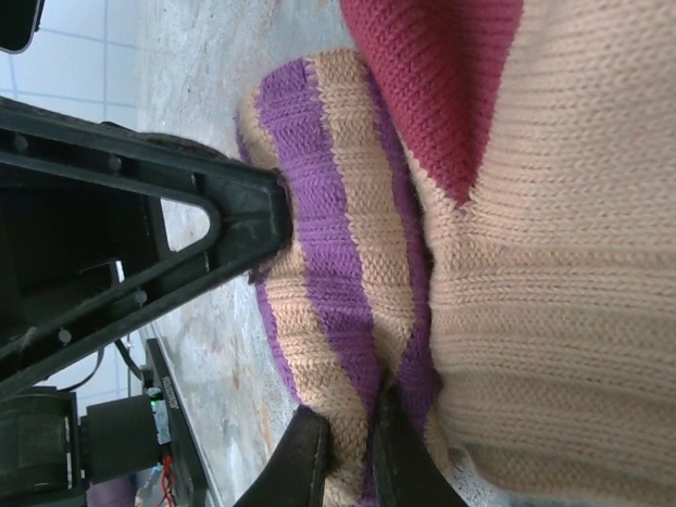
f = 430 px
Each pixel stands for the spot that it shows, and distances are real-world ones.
Give an estimate of the distance between pixel (560, 137) and pixel (395, 90).
31mm
Give an estimate of the distance between pixel (295, 90) and pixel (535, 224).
55mm
Give an estimate of the distance between pixel (527, 496) and pixel (228, 311).
182mm
Please tell me whether pixel (228, 311) or pixel (395, 90) is farther from the camera.
Pixel (228, 311)
Who's farther from the camera here, pixel (361, 148) or pixel (560, 137)?
Pixel (361, 148)
Work out how far pixel (527, 496) is from the camera's viewpoint.
80mm
Depth estimate for pixel (535, 224), please.
69mm
